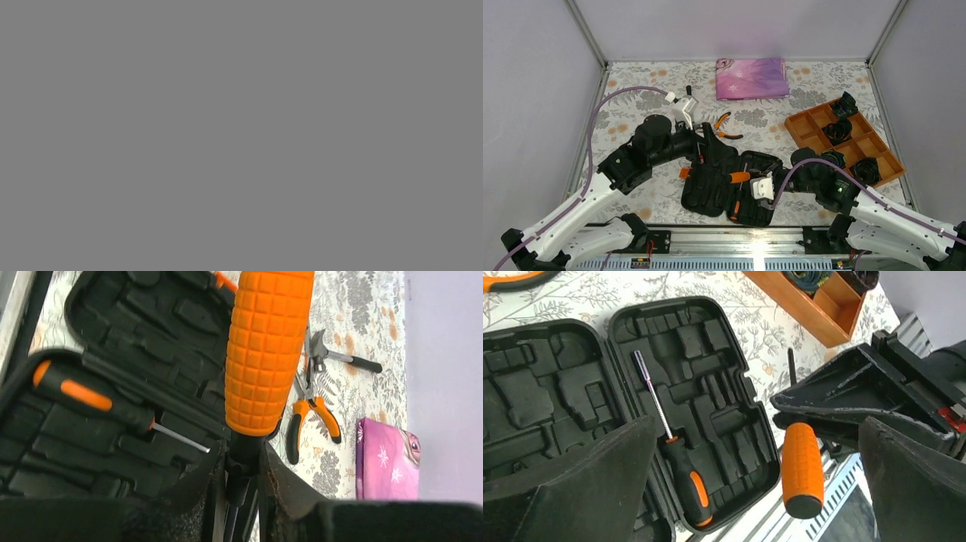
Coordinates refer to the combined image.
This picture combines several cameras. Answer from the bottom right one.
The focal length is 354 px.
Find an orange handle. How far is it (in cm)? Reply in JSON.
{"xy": [802, 469], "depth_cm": 21.0}
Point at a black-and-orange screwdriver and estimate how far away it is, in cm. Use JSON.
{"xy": [684, 471], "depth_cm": 36.8}
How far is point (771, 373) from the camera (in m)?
0.504
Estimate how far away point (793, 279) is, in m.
0.494
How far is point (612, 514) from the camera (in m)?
0.106
